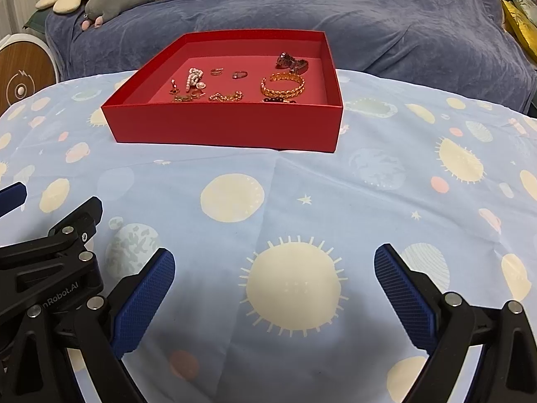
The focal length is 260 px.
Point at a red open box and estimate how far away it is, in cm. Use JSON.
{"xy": [227, 129], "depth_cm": 22.6}
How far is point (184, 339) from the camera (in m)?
0.12
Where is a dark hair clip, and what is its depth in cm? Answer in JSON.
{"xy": [292, 63], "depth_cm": 36.0}
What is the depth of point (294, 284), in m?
0.15
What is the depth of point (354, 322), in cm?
13.3
